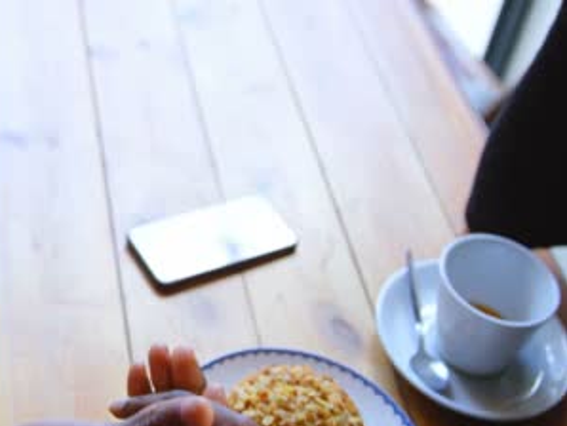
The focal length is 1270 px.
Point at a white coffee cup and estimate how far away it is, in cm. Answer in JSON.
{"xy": [491, 290], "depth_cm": 93.1}
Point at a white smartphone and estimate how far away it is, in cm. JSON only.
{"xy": [212, 240], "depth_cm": 100.9}
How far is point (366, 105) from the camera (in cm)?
114.0
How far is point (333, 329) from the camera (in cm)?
94.9
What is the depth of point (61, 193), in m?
1.050
